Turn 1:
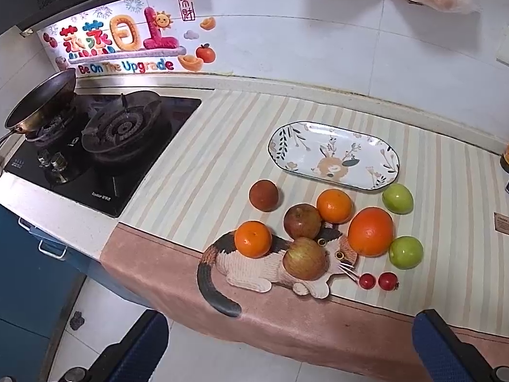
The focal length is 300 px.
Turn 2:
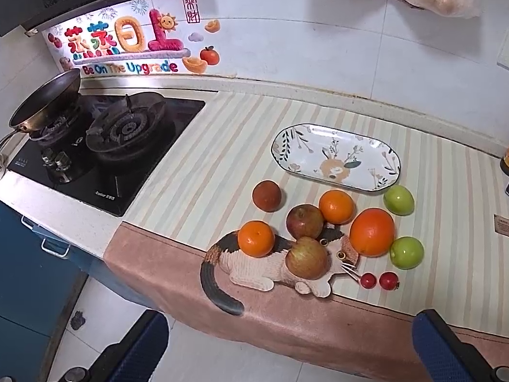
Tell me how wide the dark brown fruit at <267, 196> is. My estimate is 0.062 m.
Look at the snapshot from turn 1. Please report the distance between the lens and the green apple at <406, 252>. I'd estimate 0.466 m.
